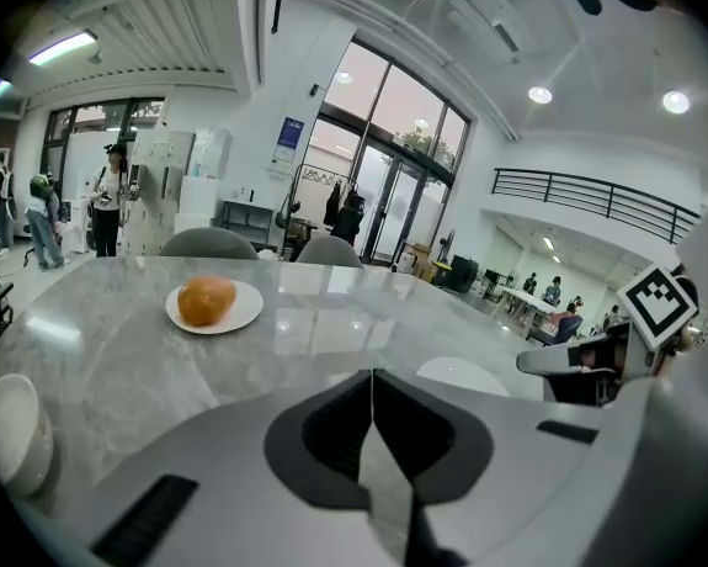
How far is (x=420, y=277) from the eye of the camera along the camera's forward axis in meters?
3.741

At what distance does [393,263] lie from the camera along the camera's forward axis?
13.526 ft

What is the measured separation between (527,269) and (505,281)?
885mm

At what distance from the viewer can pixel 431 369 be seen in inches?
10.53

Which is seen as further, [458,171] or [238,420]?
[458,171]

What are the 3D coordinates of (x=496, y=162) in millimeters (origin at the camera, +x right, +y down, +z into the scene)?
(3978, -3458, 3806)

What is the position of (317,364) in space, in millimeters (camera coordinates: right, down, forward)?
(-50, 108, 237)

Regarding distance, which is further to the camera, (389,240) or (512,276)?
(512,276)

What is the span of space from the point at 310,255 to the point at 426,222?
412.2 cm

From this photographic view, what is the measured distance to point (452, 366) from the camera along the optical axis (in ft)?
0.934

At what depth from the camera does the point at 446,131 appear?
337.0 centimetres

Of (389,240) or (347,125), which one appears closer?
(347,125)

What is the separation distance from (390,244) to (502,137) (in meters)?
4.761

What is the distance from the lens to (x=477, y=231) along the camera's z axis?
4.538 m

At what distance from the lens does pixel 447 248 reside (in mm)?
4220

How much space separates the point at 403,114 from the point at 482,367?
453.5 cm

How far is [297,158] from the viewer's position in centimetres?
250.1

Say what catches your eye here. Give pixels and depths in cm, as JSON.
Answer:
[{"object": "blue wall sign", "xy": [292, 131], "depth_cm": 228.6}]
